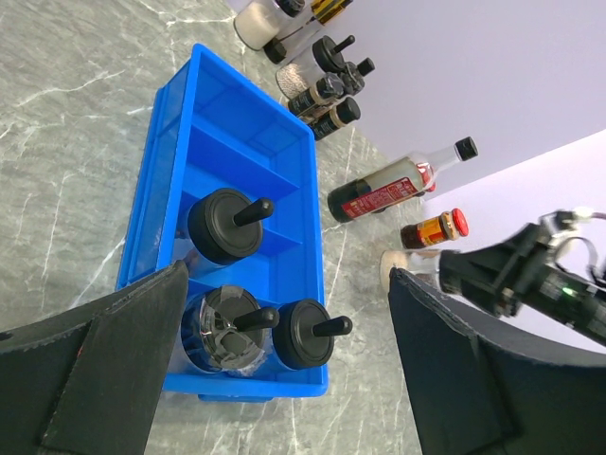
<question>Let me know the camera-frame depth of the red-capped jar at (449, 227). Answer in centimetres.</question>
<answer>78.6 centimetres</answer>
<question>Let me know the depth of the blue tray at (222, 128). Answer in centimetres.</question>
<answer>50.4 centimetres</answer>
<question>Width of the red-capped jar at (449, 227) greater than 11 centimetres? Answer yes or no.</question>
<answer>no</answer>
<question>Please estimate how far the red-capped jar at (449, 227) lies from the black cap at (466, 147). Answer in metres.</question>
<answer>0.283 metres</answer>
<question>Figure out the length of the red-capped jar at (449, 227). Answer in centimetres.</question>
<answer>14.6 centimetres</answer>
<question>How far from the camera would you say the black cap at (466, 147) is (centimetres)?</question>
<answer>53.7 centimetres</answer>
